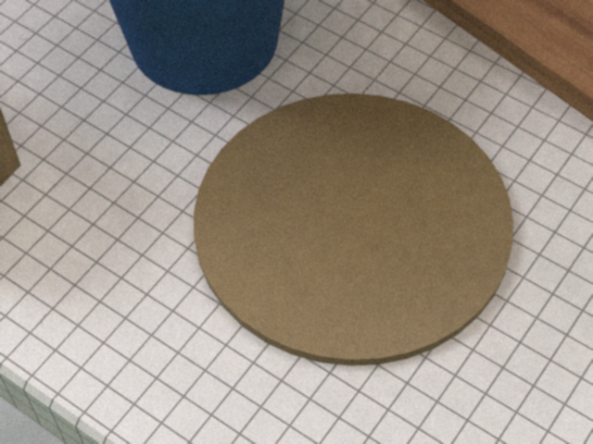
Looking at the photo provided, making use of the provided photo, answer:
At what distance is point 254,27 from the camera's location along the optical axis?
0.36 m

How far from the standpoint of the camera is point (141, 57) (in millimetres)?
378

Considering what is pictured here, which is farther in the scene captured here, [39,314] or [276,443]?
[39,314]

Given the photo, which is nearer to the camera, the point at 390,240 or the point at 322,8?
the point at 390,240

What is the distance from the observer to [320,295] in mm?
337

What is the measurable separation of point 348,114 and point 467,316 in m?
0.08

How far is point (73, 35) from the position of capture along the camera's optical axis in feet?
1.31

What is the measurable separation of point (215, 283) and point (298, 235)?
0.03m

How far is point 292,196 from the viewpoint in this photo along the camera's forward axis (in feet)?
1.17

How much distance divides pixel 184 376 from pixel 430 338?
7.1cm

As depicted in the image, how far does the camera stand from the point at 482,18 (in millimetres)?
389

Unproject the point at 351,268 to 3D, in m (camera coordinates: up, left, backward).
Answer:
(-0.014, -0.016, -0.342)

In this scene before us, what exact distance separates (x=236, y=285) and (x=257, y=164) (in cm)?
4.5

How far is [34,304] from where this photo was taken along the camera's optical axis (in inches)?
13.41

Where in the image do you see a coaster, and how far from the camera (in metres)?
[353, 228], 0.349 metres

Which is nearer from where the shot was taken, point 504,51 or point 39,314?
point 39,314

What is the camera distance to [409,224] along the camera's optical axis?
0.35 metres

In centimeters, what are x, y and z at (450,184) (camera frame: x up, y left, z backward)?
(1.2, -4.8, -35.8)
